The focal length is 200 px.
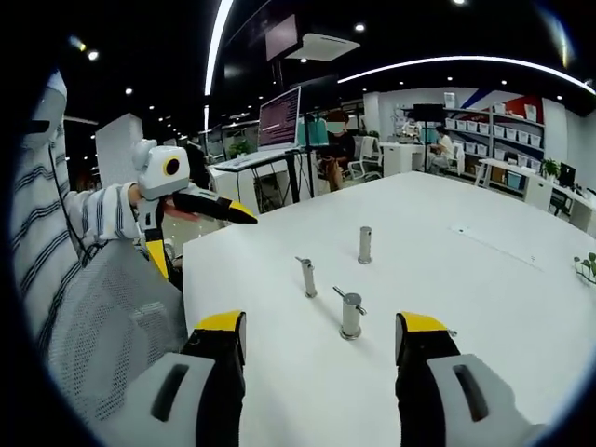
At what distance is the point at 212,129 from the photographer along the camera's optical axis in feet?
14.118

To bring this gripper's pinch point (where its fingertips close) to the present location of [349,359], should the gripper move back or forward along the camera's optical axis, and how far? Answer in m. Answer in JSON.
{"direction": "forward", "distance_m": 0.057}

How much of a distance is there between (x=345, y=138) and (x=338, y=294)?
2.229 metres

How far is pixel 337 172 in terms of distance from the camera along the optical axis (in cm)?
222.8

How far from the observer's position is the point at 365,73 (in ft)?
11.522

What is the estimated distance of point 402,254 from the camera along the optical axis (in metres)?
0.346

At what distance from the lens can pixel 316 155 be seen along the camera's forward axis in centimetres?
214.8

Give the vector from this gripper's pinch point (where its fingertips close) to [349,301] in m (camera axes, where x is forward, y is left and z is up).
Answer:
(0.063, -0.035, -0.013)

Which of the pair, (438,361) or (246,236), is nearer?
(438,361)

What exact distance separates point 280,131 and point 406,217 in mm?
564

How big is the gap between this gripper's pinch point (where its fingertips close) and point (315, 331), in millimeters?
123

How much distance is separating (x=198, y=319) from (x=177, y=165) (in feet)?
0.753

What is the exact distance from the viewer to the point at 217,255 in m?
0.415

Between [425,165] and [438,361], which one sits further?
[425,165]

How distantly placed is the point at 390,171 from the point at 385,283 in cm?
334.8

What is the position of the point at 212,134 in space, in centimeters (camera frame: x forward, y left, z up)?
(435.5, 261.7, 247.3)

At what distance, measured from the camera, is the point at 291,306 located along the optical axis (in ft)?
0.881

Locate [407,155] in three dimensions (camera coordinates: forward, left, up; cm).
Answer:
(302.0, -169.3, 127.8)

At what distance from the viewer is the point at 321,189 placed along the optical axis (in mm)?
2440

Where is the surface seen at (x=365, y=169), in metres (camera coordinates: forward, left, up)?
(3.487, -1.014, 1.095)

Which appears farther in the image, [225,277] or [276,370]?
[225,277]

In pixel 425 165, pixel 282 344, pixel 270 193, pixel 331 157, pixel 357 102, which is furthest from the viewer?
pixel 357 102

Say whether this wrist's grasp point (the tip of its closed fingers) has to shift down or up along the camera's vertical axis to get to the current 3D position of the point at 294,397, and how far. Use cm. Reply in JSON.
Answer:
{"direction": "down", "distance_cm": 11.3}

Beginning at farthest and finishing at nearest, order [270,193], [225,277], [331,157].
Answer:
1. [270,193]
2. [331,157]
3. [225,277]

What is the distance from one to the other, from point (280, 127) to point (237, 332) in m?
0.767

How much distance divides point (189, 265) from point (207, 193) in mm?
218

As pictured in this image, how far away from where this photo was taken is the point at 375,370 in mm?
165
